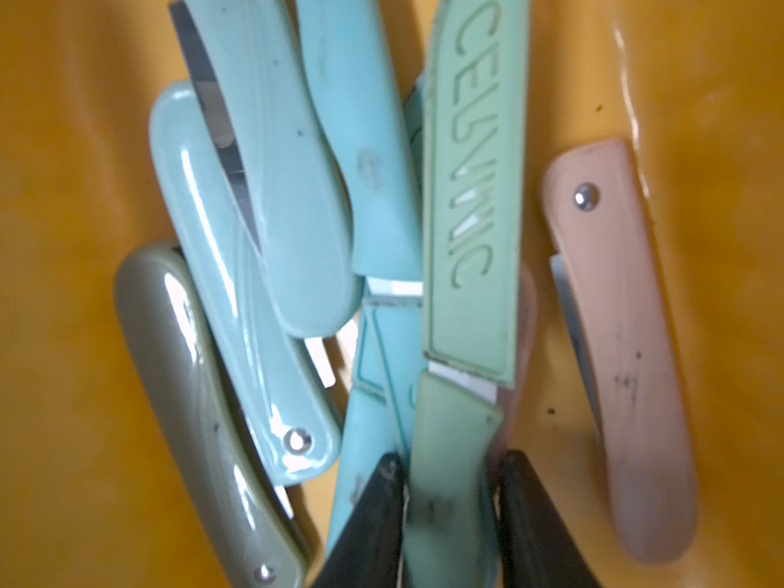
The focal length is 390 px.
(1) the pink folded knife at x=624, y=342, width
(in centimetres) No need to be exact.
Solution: 2
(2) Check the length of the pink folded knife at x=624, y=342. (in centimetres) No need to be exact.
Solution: 10
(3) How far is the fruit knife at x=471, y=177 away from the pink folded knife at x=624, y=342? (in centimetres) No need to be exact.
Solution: 5
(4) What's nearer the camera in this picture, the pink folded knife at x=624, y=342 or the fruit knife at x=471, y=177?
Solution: fruit knife
